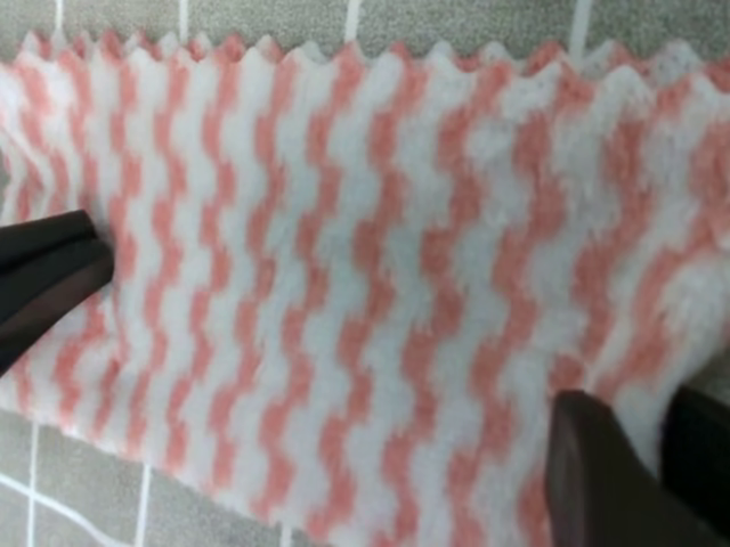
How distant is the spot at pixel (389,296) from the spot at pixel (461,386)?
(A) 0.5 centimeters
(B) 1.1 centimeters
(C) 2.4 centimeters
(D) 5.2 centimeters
(C)
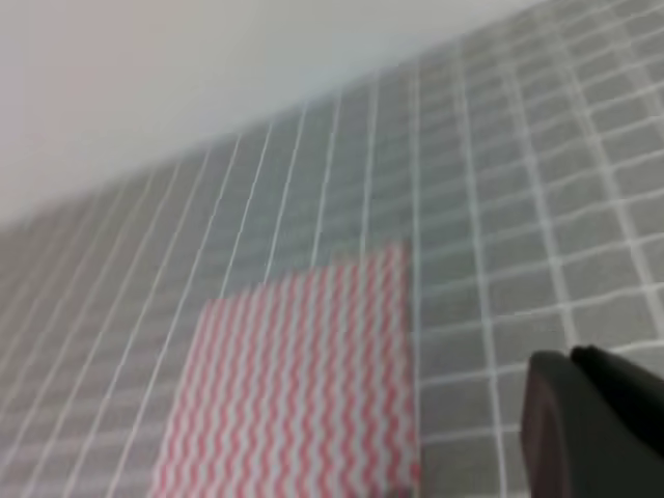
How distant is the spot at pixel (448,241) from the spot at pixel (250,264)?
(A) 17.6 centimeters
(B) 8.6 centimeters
(A)
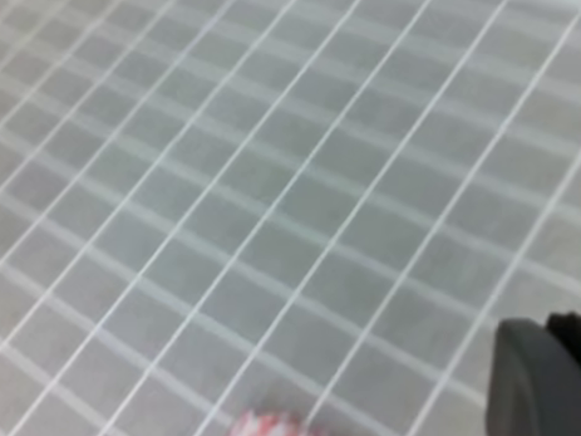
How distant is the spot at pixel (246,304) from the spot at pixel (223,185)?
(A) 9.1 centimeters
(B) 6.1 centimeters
(A)
